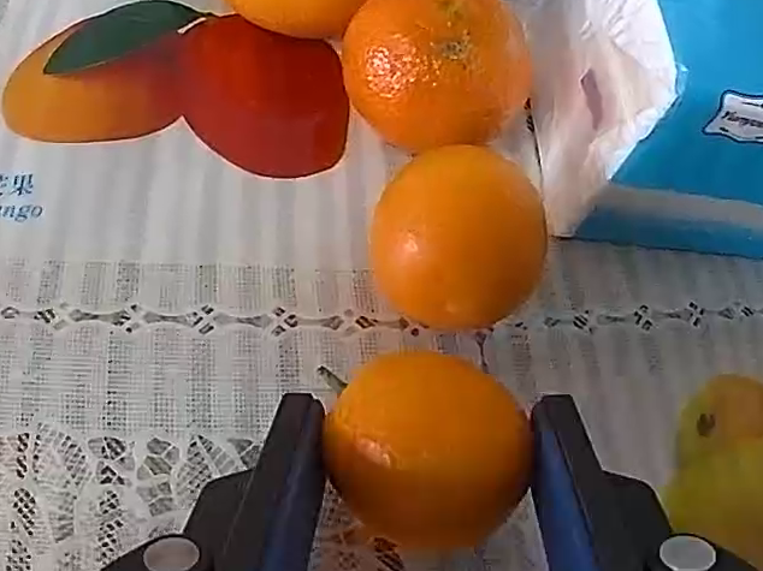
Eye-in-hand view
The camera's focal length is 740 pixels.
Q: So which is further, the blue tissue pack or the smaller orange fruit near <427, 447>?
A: blue tissue pack
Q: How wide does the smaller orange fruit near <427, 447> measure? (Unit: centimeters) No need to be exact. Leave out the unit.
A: 3
